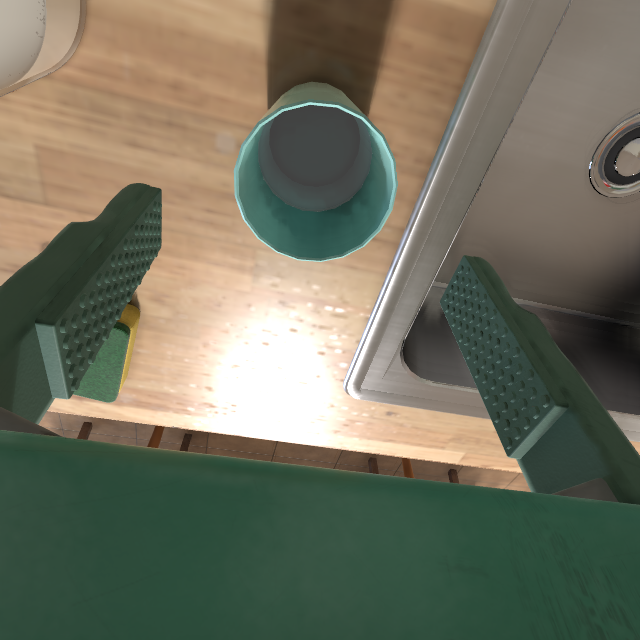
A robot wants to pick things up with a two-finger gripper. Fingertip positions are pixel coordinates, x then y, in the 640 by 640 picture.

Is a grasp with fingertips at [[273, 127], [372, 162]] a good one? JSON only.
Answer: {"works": false, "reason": "too_narrow"}

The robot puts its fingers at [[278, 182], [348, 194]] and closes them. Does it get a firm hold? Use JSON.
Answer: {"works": false, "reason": "too_narrow"}

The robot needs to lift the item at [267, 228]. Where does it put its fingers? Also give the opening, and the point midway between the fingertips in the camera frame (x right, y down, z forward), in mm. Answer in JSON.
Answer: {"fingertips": [[227, 179], [397, 196]], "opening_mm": 90, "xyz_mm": [-3, -69, 213]}

